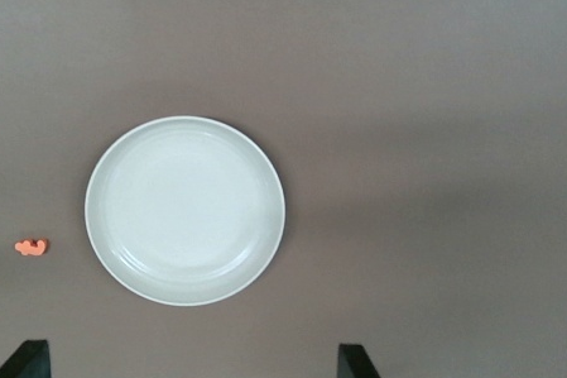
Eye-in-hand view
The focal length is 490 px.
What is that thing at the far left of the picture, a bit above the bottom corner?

It's a small orange object with a bumpy, wavy outline, though I can't tell exactly what it is.

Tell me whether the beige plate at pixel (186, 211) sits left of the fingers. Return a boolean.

true

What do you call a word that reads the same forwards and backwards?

A palindrome

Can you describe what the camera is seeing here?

A pale, round, empty plate sits on a plain brownish-grey surface, with a small orange wavy-shaped object to its left. Two dark gripper fingertips show along the bottom edge, and the right side of the surface is bare apart from some soft shadows.

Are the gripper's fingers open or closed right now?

The gripper is open, with its two dark fingers spread well apart.

